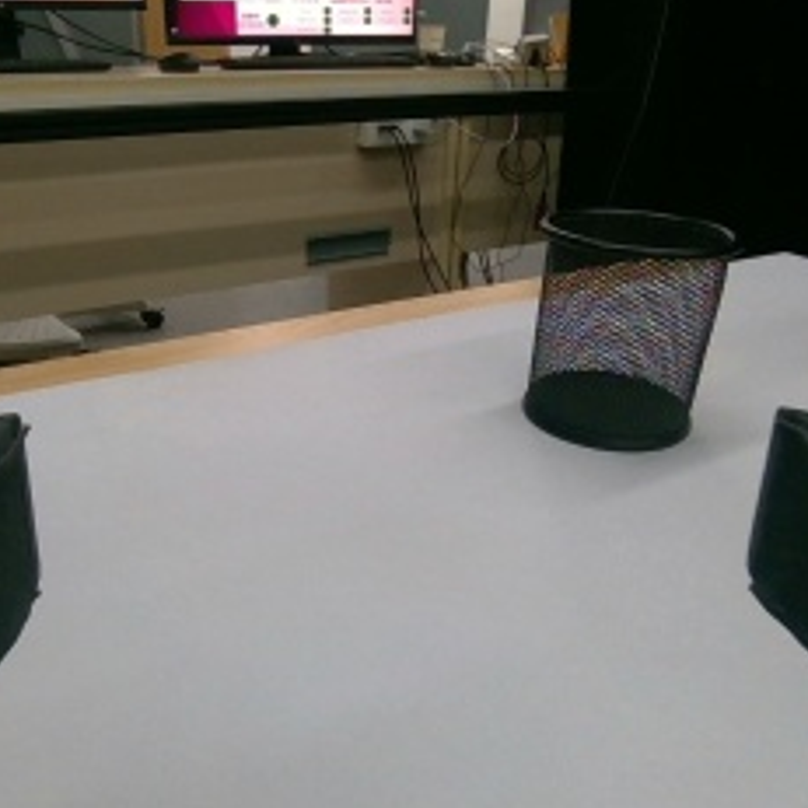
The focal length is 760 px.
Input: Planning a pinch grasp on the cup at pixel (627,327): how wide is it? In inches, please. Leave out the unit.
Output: 3.0
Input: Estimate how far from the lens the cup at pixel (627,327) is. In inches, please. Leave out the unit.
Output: 13.2
